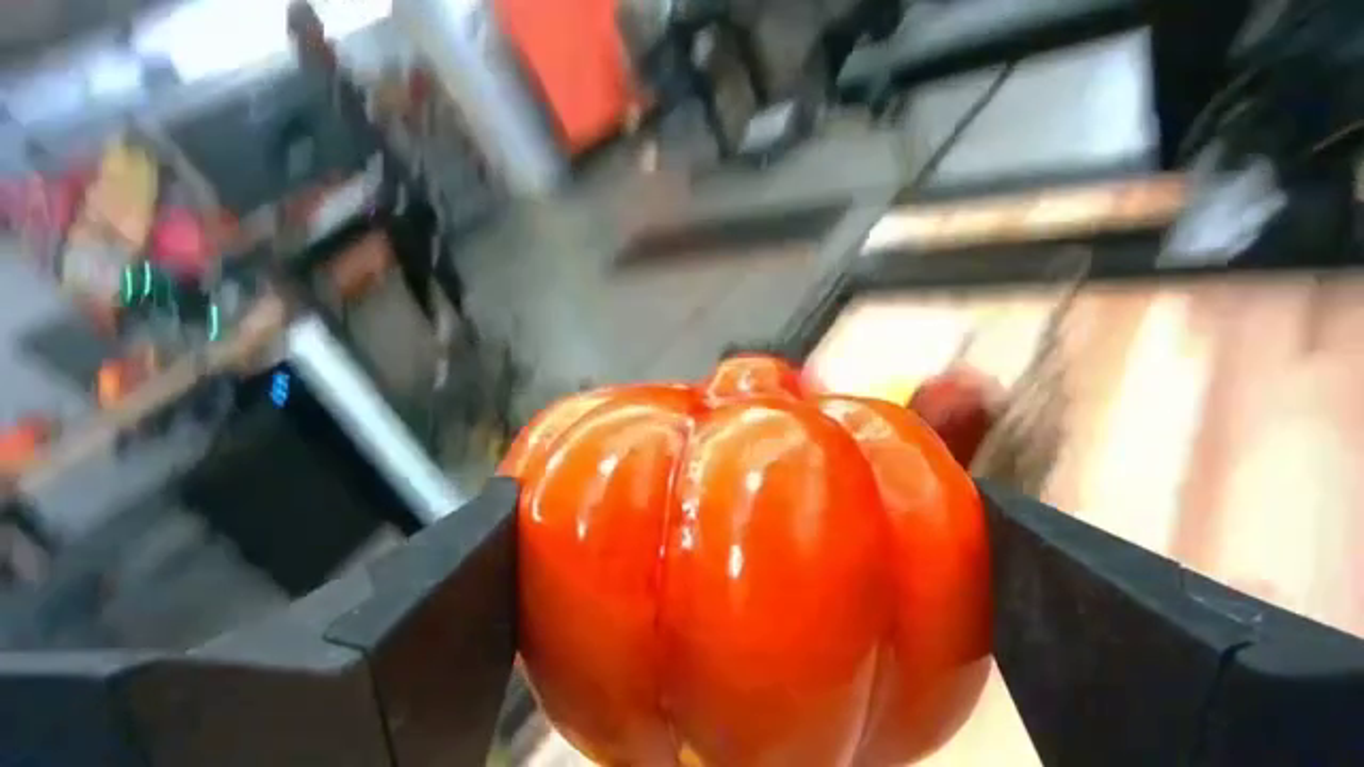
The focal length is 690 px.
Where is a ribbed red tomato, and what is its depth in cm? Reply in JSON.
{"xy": [755, 552], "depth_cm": 8.0}
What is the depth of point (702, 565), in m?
0.081
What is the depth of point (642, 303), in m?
3.492
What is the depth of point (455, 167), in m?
5.366
